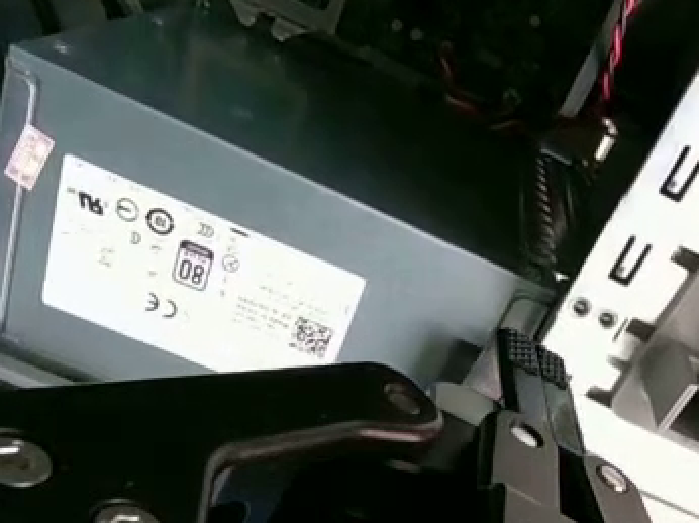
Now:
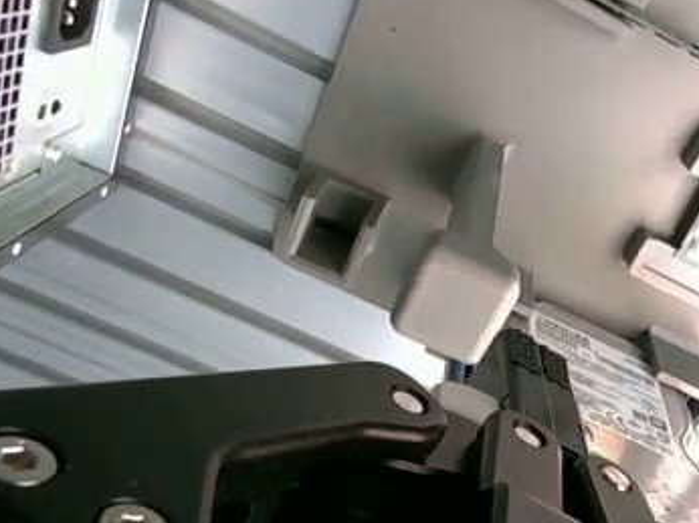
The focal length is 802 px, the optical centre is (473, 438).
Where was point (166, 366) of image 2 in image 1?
hidden
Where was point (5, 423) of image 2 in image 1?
on the gripper
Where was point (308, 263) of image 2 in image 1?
[679, 436]
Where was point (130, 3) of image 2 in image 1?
hidden
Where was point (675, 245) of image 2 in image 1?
out of view
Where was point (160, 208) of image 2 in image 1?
hidden
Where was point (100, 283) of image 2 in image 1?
hidden
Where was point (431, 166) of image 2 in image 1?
out of view
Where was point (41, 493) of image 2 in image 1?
on the gripper
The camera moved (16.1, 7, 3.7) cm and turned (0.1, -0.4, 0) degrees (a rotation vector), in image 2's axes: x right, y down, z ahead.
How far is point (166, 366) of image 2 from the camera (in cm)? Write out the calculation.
Same point in image 1: hidden, so can't triangulate
Estimated depth ≈ 40.0 cm
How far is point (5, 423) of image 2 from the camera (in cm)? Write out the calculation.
Same point in image 1: it moves with the camera, so can't triangulate
Estimated depth ≈ 7.4 cm
